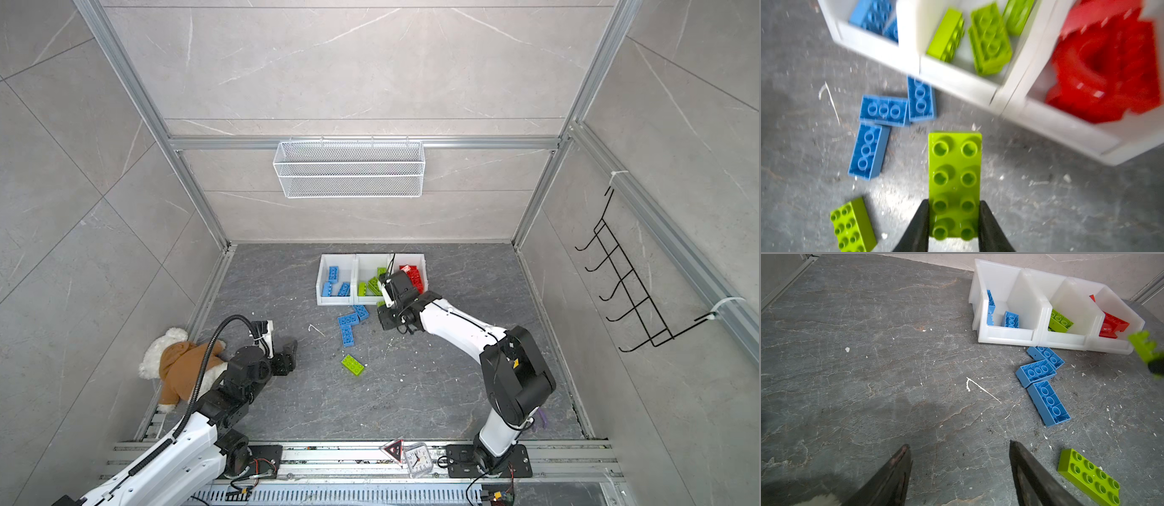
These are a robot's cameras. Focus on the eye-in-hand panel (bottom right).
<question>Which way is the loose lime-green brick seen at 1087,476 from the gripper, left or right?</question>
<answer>For the loose lime-green brick seen at 1087,476, it's right.</answer>
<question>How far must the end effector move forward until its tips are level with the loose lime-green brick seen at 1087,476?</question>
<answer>Something like 4.0 centimetres.</answer>
